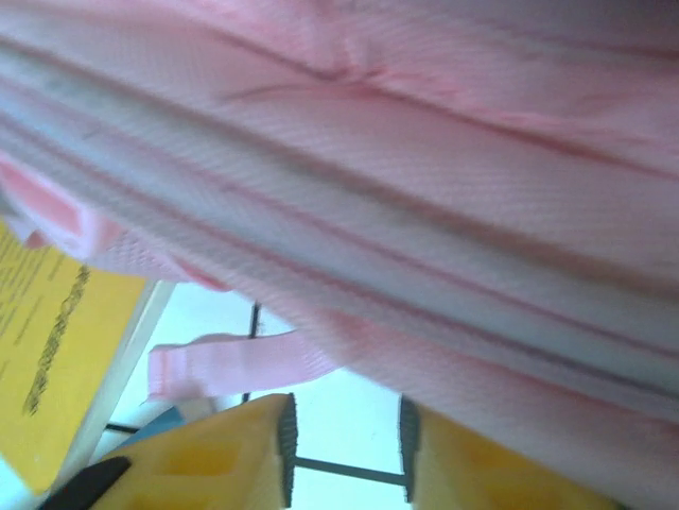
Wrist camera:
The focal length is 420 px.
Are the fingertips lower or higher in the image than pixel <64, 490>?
higher
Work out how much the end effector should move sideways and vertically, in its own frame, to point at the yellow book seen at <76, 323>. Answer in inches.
5.7 inches to the left, then 2.3 inches down
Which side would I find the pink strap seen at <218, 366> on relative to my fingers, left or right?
left
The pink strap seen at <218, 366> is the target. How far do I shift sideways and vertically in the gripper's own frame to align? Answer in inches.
2.4 inches to the left, then 2.5 inches down
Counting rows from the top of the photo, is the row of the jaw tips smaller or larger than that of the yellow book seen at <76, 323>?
larger
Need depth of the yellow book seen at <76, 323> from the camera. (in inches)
approx. 8.9 inches
